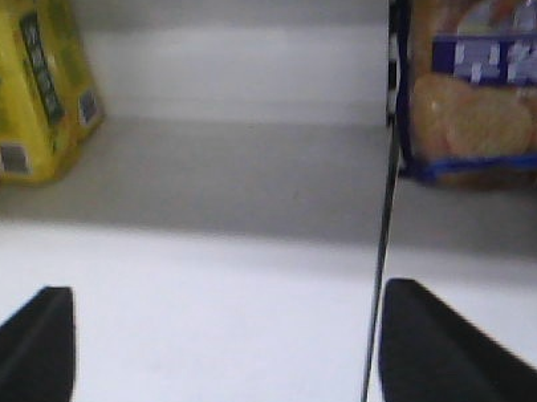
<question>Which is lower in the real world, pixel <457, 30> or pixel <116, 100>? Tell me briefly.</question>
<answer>Of pixel <457, 30> and pixel <116, 100>, pixel <116, 100> is lower.</answer>
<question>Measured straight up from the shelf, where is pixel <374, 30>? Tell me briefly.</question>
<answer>Relative to the shelf, the height of pixel <374, 30> is 8 centimeters.</answer>
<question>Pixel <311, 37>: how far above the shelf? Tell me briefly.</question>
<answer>Measured up from the shelf, pixel <311, 37> is at 8 centimeters.</answer>
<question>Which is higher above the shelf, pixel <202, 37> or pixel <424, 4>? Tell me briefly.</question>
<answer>The one that's higher is pixel <424, 4>.</answer>
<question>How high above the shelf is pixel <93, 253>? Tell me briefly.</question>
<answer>Pixel <93, 253> is 0 centimeters above the shelf.</answer>
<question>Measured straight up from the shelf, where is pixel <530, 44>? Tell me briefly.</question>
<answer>Pixel <530, 44> is 10 centimeters above the shelf.</answer>
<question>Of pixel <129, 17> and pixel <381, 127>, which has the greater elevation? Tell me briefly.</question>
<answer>Of pixel <129, 17> and pixel <381, 127>, pixel <129, 17> is higher.</answer>
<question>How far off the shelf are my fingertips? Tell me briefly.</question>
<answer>To bring its tips level with the shelf, the hand must descend 17 centimeters.</answer>
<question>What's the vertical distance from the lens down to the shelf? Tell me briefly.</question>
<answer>The lens's height over the shelf is 26 centimeters.</answer>
